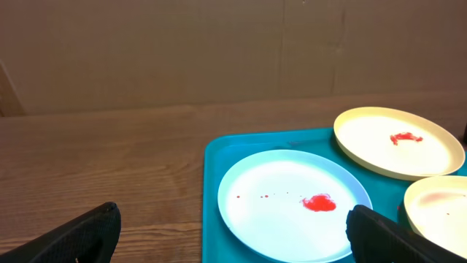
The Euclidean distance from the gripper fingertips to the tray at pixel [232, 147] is 333 mm.
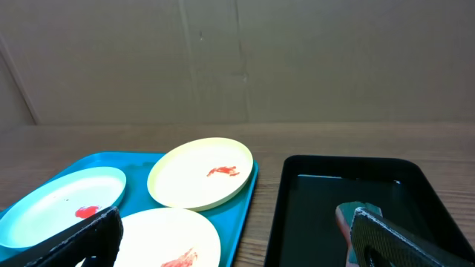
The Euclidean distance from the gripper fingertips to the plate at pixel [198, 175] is 349 mm.
